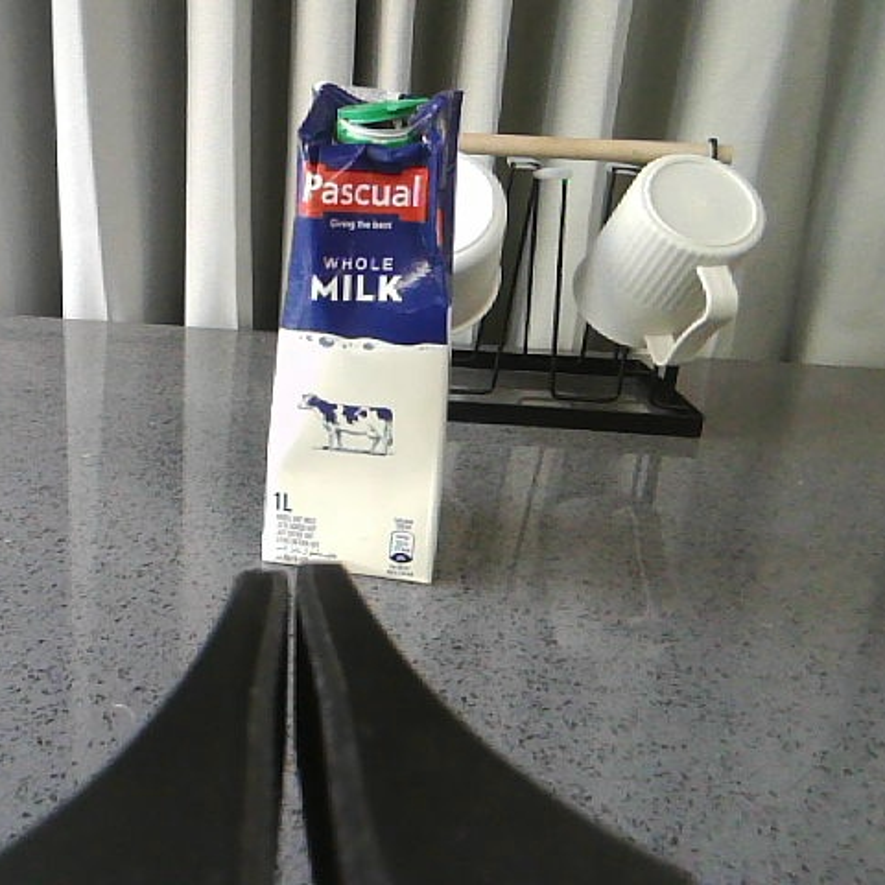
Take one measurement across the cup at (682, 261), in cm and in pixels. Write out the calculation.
Actual size ≈ 8.4 cm
Edges: (610, 218), (737, 294)
Apparent size = √((737 − 610)² + (294 − 218)²) = 148 px
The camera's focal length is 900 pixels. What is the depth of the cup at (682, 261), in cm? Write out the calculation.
Distance from the camera = focal length × actual size / apparent size = 900 × 8.4 / 148 = 51.1 cm
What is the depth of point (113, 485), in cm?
46.8
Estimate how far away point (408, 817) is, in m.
0.064
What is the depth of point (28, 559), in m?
0.393
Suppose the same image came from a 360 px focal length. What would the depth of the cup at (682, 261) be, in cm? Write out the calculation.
Distance from the camera = focal length × actual size / apparent size = 360 × 8.4 / 148 = 20.4 cm
